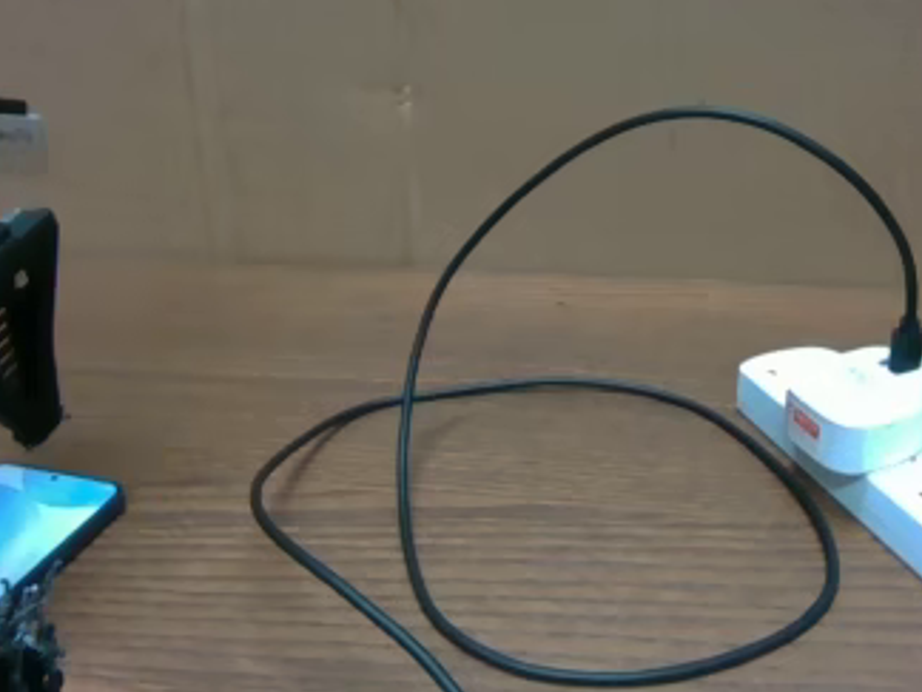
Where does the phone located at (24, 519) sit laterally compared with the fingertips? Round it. 21 centimetres to the left
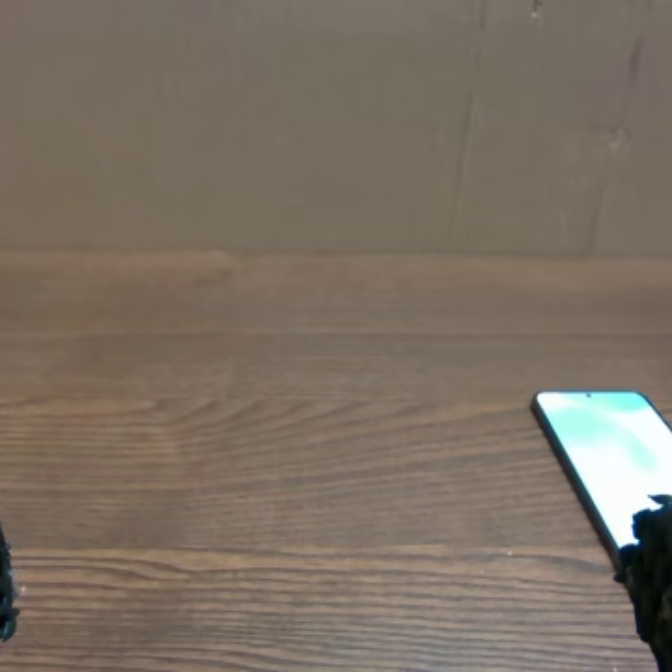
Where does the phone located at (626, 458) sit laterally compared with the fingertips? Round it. 18 centimetres to the right
